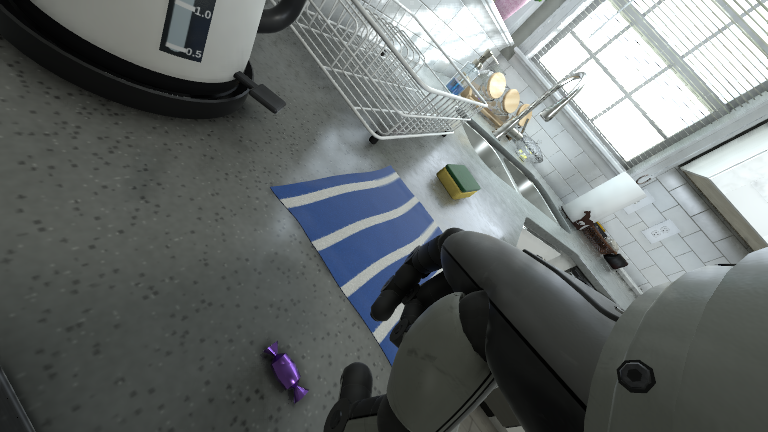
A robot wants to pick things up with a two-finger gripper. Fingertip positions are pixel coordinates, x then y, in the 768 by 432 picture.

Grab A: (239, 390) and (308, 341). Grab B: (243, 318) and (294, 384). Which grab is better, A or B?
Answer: A

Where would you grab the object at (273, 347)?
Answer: [[258, 392], [304, 356]]

